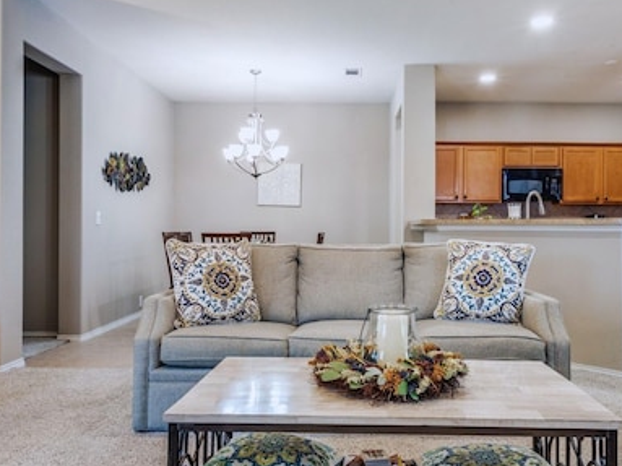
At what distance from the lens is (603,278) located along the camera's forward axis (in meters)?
4.08

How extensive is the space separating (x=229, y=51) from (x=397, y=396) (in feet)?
15.7

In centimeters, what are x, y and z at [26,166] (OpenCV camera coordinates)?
(-272, -64, 581)

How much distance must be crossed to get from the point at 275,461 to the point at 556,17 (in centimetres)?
424

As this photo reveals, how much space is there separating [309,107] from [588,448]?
6.41m

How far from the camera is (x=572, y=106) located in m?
7.69

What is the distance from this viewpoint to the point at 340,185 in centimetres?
817

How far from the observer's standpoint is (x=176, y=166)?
27.3 ft

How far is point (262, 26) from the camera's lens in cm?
506

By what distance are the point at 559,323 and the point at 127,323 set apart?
16.0 ft

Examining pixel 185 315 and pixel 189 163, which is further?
pixel 189 163

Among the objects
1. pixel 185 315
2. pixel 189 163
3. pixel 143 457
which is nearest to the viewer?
pixel 143 457

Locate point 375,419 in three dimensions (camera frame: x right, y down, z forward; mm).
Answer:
(180, 512, 1563)

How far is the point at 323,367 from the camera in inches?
75.7

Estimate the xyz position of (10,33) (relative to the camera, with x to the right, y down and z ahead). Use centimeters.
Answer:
(-213, -143, 433)

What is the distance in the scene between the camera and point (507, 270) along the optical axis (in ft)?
10.3

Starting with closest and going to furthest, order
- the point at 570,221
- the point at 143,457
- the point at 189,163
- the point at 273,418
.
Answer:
the point at 273,418
the point at 143,457
the point at 570,221
the point at 189,163

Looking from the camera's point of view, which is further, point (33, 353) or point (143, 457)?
point (33, 353)

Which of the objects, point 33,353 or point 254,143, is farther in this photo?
point 254,143

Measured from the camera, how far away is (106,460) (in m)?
2.56

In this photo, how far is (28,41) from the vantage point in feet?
15.0

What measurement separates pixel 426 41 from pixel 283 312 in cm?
315

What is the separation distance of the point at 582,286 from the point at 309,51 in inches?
133
